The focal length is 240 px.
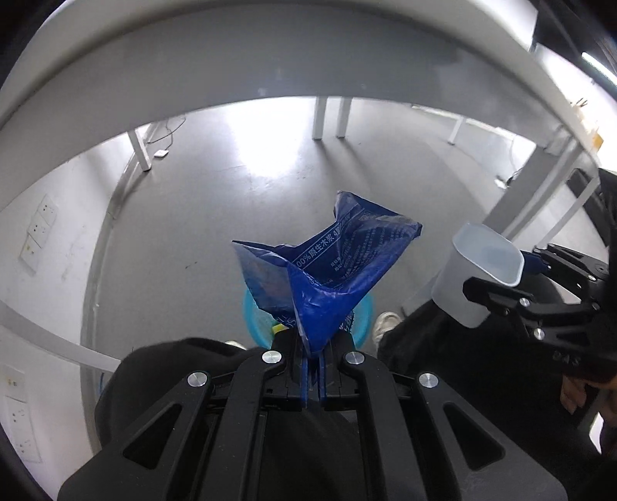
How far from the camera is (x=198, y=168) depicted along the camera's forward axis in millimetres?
1028

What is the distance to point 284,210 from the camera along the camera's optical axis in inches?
35.78

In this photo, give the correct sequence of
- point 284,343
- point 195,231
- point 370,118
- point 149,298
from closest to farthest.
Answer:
point 284,343
point 149,298
point 195,231
point 370,118

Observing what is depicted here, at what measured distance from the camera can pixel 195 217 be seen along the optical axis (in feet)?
2.819

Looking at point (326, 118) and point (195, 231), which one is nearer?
point (195, 231)

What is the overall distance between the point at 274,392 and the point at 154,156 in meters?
1.511

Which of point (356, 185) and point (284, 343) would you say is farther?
point (356, 185)

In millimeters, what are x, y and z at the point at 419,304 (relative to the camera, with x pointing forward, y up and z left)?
(609, -138, -307)

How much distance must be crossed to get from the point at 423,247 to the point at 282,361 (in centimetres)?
90.4

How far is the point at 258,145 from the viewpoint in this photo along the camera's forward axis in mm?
1157

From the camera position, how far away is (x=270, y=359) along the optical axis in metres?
0.081

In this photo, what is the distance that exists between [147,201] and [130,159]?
38.7 centimetres

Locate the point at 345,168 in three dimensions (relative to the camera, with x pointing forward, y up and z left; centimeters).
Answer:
(108.8, 42.1, -16.6)

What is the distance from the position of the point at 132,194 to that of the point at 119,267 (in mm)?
438

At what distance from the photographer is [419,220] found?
0.942 metres

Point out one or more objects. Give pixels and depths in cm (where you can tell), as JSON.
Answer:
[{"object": "round turquoise bin", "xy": [253, 312]}, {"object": "grey floor", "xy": [216, 216], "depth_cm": 86.9}]

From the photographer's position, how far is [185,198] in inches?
35.88

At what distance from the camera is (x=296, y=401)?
0.225 feet
